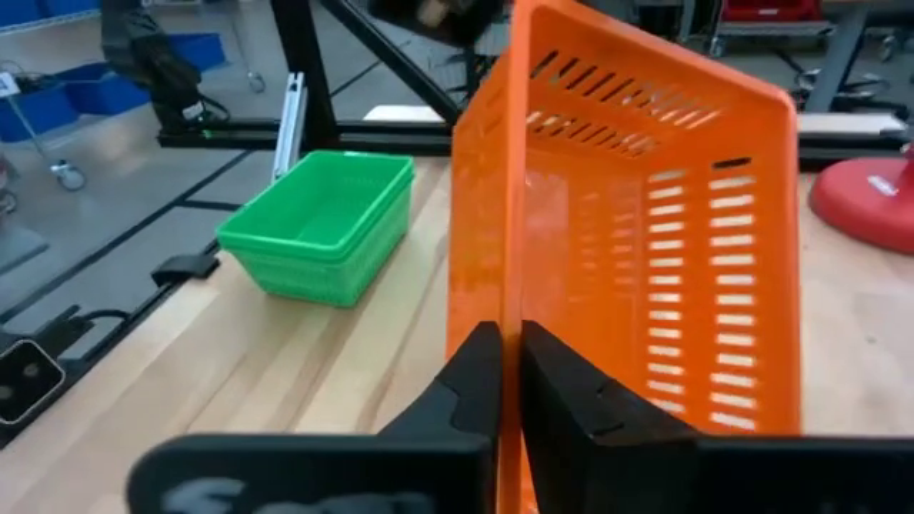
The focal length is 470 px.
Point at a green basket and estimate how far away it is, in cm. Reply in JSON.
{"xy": [312, 212], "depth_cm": 45.6}
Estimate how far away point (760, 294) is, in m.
0.158
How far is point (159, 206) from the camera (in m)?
2.430
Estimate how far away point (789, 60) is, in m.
3.392
